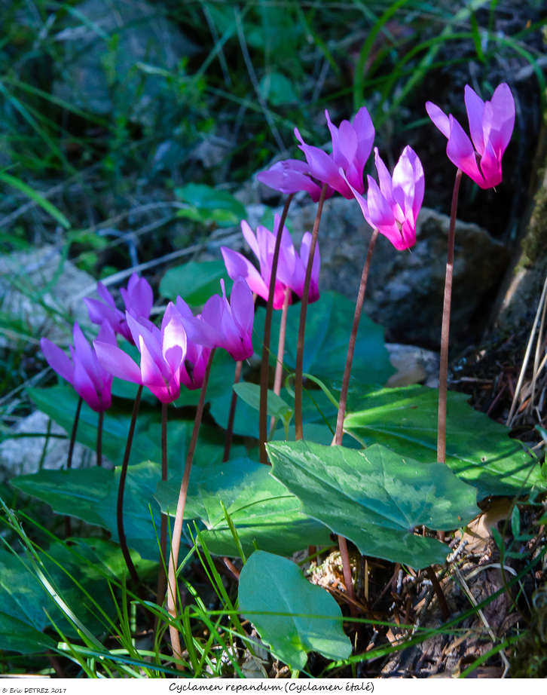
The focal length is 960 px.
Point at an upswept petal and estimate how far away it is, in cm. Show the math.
Position in the image: (502, 117)
Endpoints: (500, 167), (504, 82)
Apparent size = sqrt((504 - 500)**2 + (167 - 82)**2) = 85 px
Physical size ~ 3.0 cm
Depth = focal length * physical size / apparent size = 960 * 3.0 / 85 = 33.9 cm
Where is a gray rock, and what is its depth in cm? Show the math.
Position in the image: (408, 271)
Endpoints: (289, 223), (488, 298)
Apparent size = sqrt((488 - 289)**2 + (298 - 223)**2) = 213 px
Physical size ~ 14.4 cm
Depth = focal length * physical size / apparent size = 960 * 14.4 / 213 = 64.9 cm
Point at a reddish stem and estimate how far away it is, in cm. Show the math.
Position in the image: (181, 518)
Endpoints: (178, 669), (212, 350)
Apparent size = sqrt((212 - 178)**2 + (669 - 350)**2) = 321 px
Physical size ~ 11.9 cm
Depth = focal length * physical size / apparent size = 960 * 11.9 / 321 = 35.6 cm
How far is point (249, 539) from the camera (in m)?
0.38
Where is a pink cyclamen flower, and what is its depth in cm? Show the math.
Position in the image: (481, 134)
Endpoints: (475, 182), (499, 84)
Apparent size = sqrt((499 - 475)**2 + (182 - 84)**2) = 101 px
Physical size ~ 3.6 cm
Depth = focal length * physical size / apparent size = 960 * 3.6 / 101 = 34.2 cm
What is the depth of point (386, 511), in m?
0.35
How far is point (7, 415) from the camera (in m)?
0.63
